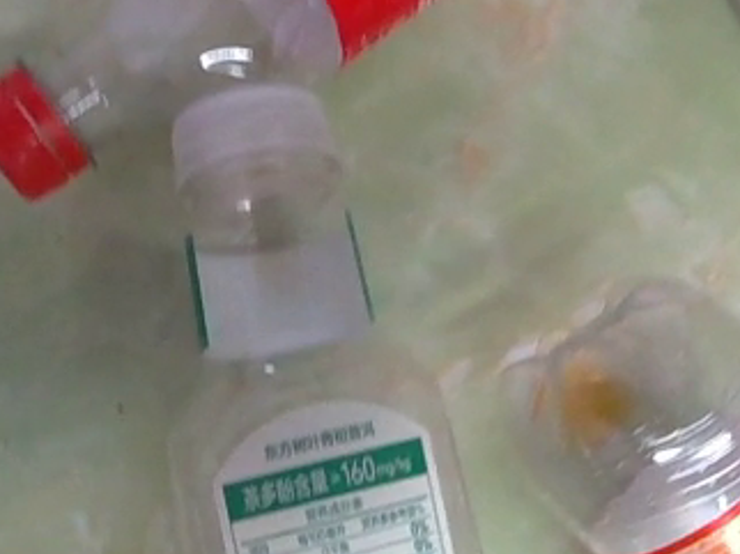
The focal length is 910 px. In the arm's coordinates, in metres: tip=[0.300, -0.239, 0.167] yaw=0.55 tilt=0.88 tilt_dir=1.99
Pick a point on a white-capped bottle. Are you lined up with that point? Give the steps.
White-capped bottle: at (327, 532)
Going straight down, the gripper lands at: (339, 466)
Gap right in the image ≈ -0.001 m
Gap up in the image ≈ -0.012 m
Image right, in the arm's axes = (cos(yaw), sin(yaw)) = (cos(0.55), sin(0.55)) = (0.853, 0.523)
Image up, in the arm's axes = (-sin(yaw), cos(yaw)) = (-0.523, 0.853)
Move = gap right × image right + gap up × image up = -0.001 × (0.853, 0.523) + (-0.012) × (-0.523, 0.853) = (0.005, -0.011) m
Target = tip + move = (0.300, -0.239) + (0.005, -0.011) = (0.305, -0.250) m
Length of the move = √(0.005² + (-0.011)²) = 0.012 m
Lined up (within 0.02 m)? 0.012 < 0.02, so yes
